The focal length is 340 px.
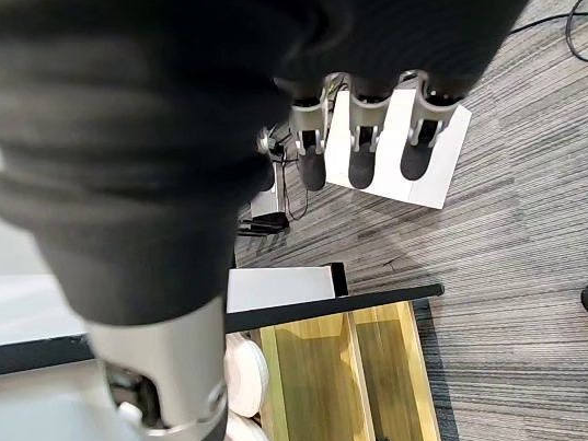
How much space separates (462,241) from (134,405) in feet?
2.45

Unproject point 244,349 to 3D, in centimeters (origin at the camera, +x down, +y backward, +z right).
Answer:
(16.3, -42.2, -6.1)

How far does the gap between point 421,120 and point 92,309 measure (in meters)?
0.14

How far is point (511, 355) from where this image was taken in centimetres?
62.1

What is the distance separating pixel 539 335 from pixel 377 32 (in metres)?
0.71

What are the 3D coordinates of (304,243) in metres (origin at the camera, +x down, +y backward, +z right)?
(0.075, -1.108, 0.037)

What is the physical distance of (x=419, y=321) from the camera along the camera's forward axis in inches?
30.36

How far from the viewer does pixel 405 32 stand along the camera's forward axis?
2.62 inches

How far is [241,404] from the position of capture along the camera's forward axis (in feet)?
1.37

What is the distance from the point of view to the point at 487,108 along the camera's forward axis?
0.69 meters

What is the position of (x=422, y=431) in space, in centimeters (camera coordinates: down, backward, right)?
(41.2, -63.8, 25.0)

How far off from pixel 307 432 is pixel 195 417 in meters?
0.66

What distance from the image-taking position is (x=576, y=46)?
0.59 meters

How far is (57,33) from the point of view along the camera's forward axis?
40 mm

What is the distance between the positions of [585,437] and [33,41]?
79.1cm

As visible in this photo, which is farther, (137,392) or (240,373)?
(240,373)

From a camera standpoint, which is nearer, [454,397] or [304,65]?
[304,65]

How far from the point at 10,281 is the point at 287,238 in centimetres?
78.3

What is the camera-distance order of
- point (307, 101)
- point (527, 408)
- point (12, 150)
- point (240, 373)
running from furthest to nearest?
point (527, 408)
point (240, 373)
point (307, 101)
point (12, 150)

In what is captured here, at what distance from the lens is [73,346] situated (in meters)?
0.31

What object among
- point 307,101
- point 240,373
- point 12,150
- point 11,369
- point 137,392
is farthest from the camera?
point 240,373

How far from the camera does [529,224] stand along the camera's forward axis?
2.034 feet

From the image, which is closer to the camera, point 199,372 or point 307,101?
point 199,372
